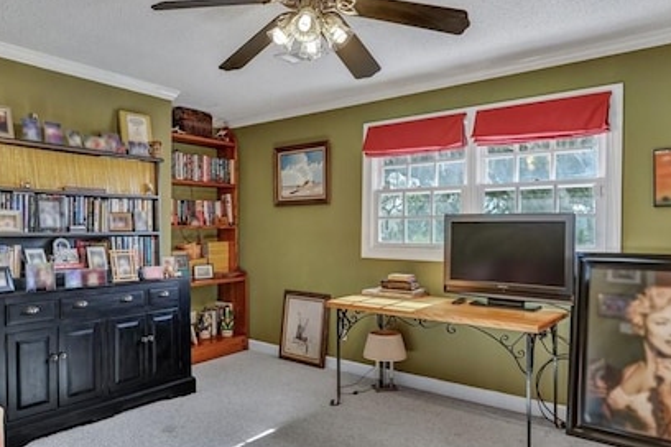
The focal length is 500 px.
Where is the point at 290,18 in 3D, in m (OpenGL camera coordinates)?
(-0.19, 0.85, -2.10)

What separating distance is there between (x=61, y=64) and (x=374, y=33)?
2.20 metres

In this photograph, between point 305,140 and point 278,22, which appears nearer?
point 278,22

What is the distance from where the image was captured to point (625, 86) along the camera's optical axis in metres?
3.24

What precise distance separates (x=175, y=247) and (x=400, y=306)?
2.47 meters

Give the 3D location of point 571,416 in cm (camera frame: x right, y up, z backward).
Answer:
(144, -119, -311)

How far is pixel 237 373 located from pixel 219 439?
4.44 ft

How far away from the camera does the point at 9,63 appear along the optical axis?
10.5 ft

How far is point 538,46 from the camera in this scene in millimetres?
3304

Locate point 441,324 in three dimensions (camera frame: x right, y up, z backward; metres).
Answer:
(0.81, -0.79, -3.90)

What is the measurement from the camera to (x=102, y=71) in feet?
12.0

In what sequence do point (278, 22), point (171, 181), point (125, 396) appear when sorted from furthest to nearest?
point (171, 181) > point (125, 396) > point (278, 22)

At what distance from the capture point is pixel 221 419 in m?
3.26

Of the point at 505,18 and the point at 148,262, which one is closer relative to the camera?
the point at 505,18

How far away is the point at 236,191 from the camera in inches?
208

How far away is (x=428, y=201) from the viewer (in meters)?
4.06

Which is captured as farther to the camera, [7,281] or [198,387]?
[198,387]

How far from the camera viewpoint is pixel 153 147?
4060mm

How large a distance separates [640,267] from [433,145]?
1.61 m

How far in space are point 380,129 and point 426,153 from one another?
46 cm

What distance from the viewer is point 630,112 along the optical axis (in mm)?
3217

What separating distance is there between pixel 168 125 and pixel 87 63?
0.86m

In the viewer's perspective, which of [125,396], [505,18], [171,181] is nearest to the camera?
[505,18]
